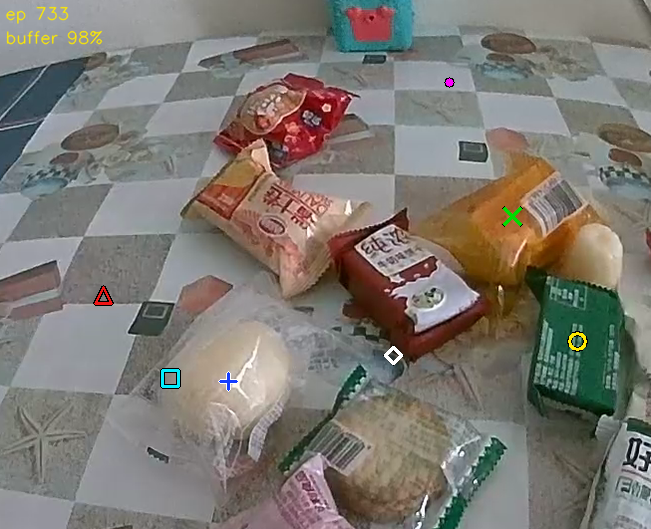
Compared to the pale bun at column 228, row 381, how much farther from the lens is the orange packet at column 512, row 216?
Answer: 5.3 centimetres
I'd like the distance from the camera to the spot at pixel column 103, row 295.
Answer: 34.1 centimetres
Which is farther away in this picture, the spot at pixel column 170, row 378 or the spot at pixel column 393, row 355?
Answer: The spot at pixel column 393, row 355
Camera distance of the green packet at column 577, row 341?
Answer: 26.1 centimetres
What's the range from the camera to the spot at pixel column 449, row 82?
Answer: 49.6 centimetres
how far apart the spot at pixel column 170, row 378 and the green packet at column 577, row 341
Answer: 18.2 centimetres
